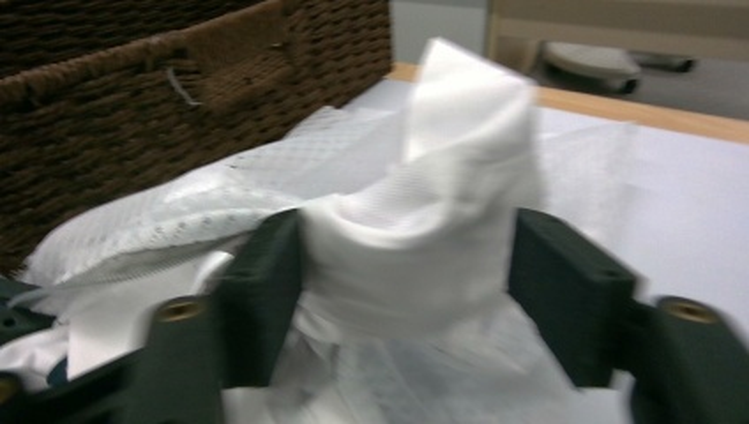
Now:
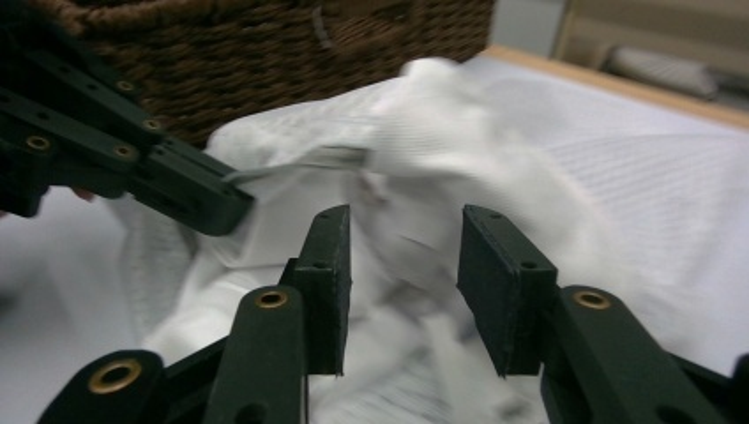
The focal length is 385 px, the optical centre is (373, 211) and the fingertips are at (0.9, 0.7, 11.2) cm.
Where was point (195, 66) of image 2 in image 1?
[24, 155]
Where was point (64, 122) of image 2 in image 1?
out of view
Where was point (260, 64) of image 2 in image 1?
[116, 137]
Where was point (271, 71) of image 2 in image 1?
[132, 142]
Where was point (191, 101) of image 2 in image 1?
[30, 193]
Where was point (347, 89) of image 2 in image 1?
[235, 141]
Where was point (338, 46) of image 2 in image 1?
[210, 102]
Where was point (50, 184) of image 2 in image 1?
out of view
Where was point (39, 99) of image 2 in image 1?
out of view
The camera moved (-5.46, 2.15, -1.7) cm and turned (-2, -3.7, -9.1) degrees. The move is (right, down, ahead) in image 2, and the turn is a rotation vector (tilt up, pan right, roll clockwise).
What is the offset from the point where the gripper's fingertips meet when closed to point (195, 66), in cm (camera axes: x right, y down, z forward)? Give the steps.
Same point in image 1: (24, 155)
Lens distortion: small
Corrected for the turn = (24, 155) rotated by (2, 3.7, 9.1) degrees = (78, 94)
Parallax in x = 78 - 195 = -117 px
Pixels from centre = 78 - 373 = -295 px
Depth = (focal length · move right - pixels from centre · move ahead) / parallax = (385 · (-5.46) - (-295) · (-1.7)) / (-117) = (-2102.1 - 501.5) / (-117) = -2603.6 / (-117) = 22.3 cm
Right of the camera ≈ -10.4 cm
Down from the camera ≈ -8.5 cm
From the fingertips = (right, down, depth) - fingertips = (-10.4, -8.5, 22.3) - (0.9, 0.7, 11.2) = (-11.3, -9.2, 11.1) cm
Would the fingertips close on that exact spot? no
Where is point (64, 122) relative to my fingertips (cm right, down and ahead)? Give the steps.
Same point in image 1: out of view, so can't triangulate
Estimated depth ≈ 12.2 cm
Right of the camera = (x - centre x) · depth / focal length = (64 - 373) · 12.2 / 385 = -9.8 cm
Down from the camera = (y - centre y) · depth / focal length = (122 - 211) · 12.2 / 385 = -2.8 cm
From the fingertips = (right, down, depth) - fingertips = (-9.8, -2.8, 12.2) - (0.9, 0.7, 11.2) = (-10.7, -3.5, 1.0) cm
Would the fingertips close on that exact spot? no
